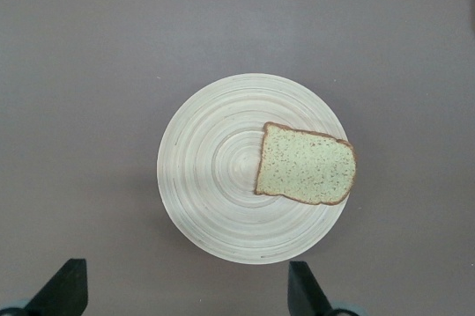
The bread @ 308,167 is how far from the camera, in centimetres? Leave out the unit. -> 51.1
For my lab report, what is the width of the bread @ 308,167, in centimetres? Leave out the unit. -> 13.8
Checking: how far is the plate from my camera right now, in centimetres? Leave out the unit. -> 54.8
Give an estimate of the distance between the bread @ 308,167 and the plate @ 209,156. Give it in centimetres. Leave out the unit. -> 15.4
